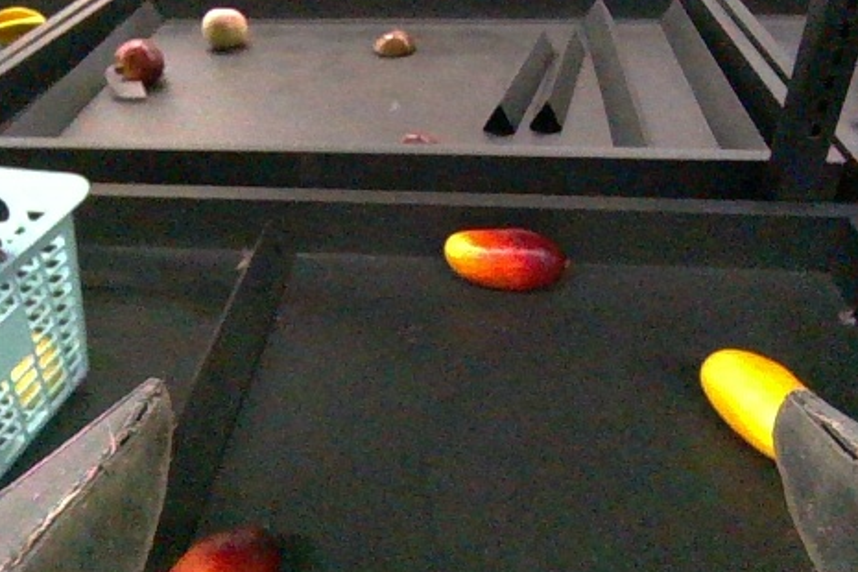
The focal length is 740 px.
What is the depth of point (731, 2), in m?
1.348
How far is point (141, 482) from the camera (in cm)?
8.9
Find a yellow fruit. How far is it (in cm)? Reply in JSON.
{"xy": [748, 393], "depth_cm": 58.5}
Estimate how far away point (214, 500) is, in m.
0.560
